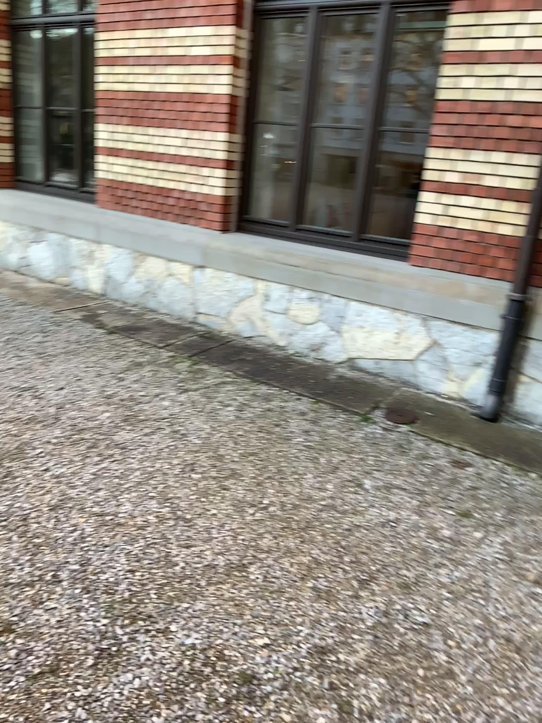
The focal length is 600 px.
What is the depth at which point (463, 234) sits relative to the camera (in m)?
3.93

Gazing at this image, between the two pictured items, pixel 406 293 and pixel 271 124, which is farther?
pixel 271 124

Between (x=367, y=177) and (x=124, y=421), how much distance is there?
8.42 feet

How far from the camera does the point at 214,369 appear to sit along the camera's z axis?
4312 mm

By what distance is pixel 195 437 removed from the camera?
3314 millimetres

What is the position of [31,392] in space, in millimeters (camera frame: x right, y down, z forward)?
(-1465, 239, 3656)

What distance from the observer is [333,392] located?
405 cm

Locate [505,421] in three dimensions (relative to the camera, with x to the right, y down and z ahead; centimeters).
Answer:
(148, 42, 376)

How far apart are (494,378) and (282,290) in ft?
5.73

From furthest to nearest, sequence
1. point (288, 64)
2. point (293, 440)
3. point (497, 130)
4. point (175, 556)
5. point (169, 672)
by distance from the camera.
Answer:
point (288, 64)
point (497, 130)
point (293, 440)
point (175, 556)
point (169, 672)

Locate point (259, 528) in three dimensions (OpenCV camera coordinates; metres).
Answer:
(-0.04, 0.75, 2.56)

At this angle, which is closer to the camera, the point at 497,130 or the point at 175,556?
the point at 175,556

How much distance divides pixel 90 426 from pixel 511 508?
224 cm

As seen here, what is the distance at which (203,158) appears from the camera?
4.98m

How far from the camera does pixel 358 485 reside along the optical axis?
2.97 meters

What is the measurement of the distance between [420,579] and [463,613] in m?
0.21

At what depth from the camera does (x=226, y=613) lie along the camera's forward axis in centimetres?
207

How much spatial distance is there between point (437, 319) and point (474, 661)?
251 cm

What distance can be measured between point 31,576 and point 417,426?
7.81 ft

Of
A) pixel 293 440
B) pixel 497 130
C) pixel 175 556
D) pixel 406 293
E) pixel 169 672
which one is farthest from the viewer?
pixel 406 293

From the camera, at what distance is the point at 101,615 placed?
6.59 ft

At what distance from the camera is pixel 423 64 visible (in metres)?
4.14

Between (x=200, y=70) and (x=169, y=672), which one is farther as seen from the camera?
(x=200, y=70)
